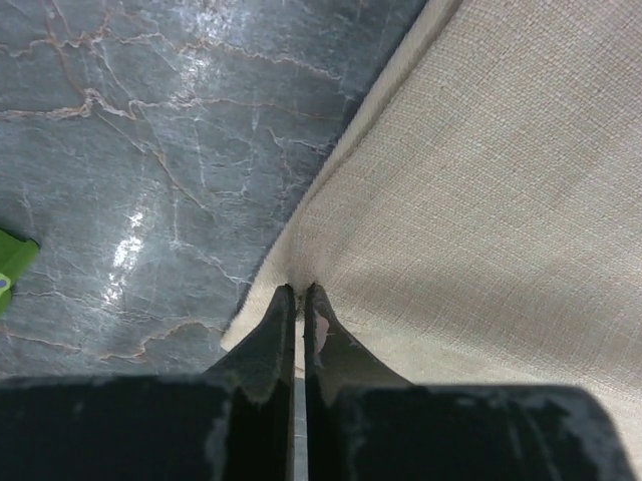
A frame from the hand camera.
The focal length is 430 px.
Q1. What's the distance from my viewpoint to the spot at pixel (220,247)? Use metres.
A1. about 0.150 meters

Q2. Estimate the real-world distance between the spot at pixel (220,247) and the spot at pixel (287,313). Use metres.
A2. about 0.046 meters

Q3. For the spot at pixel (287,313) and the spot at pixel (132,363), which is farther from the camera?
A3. the spot at pixel (132,363)

